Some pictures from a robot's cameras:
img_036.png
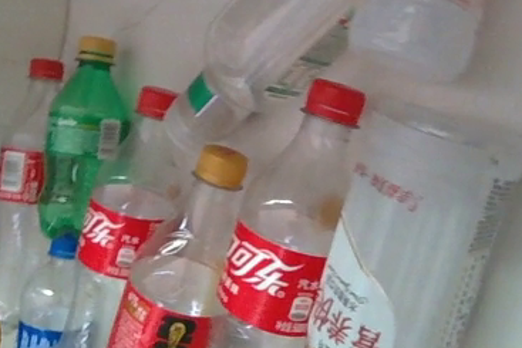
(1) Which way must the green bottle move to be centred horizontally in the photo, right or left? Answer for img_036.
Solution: Right.
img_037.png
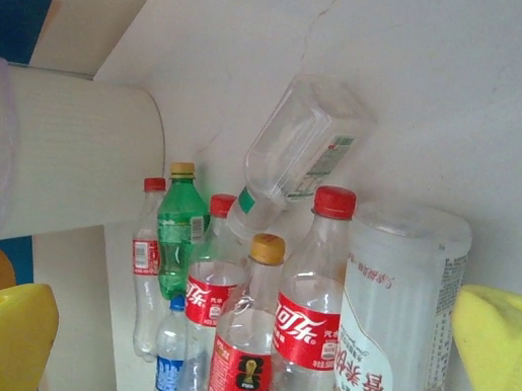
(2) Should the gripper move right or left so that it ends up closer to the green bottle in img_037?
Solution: Left.
